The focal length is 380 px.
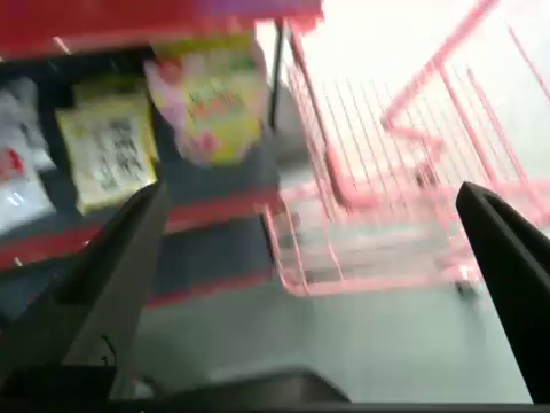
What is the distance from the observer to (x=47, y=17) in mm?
255

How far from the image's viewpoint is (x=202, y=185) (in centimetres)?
67.4

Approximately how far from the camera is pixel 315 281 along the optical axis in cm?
105.8

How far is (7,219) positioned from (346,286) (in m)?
0.787

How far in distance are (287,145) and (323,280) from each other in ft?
1.691

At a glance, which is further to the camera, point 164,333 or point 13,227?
point 164,333

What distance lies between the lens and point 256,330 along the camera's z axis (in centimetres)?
103.1

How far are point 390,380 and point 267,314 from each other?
0.378 m

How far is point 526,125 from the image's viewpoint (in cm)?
132.0

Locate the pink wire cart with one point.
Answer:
[433, 195]

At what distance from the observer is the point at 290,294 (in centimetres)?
106.7

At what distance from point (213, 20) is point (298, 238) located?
3.138ft

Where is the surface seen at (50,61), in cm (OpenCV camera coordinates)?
(-39.3, -25.5, 66.4)

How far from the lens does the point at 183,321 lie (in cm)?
102.3

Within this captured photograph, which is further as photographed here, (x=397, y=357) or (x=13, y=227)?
(x=397, y=357)

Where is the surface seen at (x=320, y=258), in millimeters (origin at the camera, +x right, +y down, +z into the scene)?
(129, 150, 1074)

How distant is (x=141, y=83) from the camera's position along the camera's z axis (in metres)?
0.697

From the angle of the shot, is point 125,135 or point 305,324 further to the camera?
point 305,324
